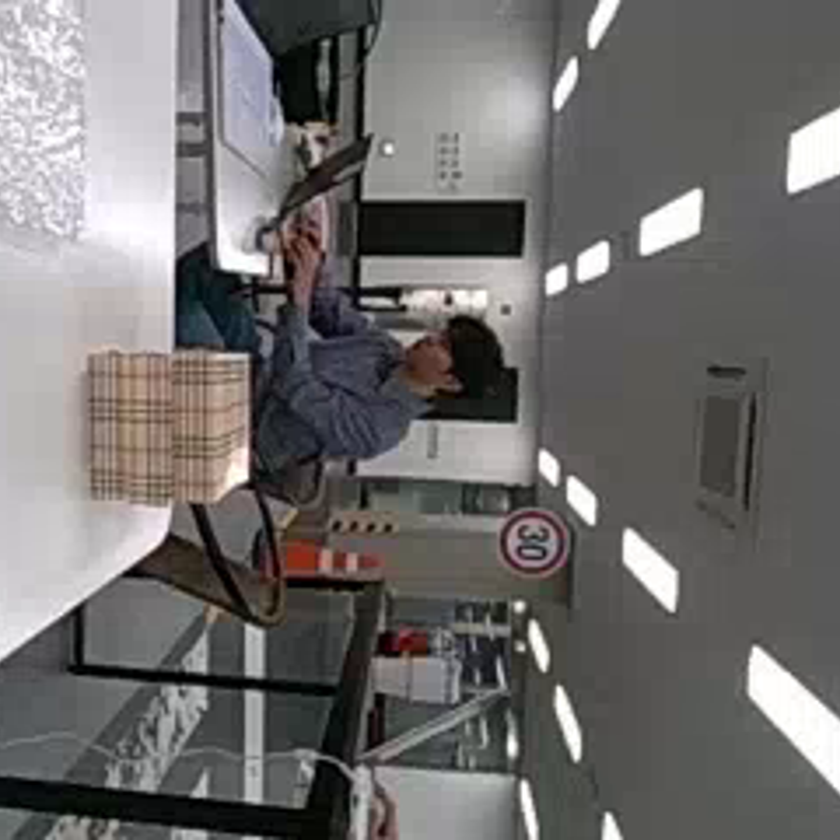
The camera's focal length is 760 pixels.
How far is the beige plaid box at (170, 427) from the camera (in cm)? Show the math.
Actual size ≈ 10.1 cm
Endpoints: (169, 355), (173, 502)
Size in the image = √((173 - 169)² + (502 - 355)²) = 147 px
Distance = focal length × actual size / size in the image = 760 × 10.1 / 147 = 52.2 cm
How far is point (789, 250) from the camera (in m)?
3.483
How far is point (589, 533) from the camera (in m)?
6.752
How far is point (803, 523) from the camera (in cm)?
329.0
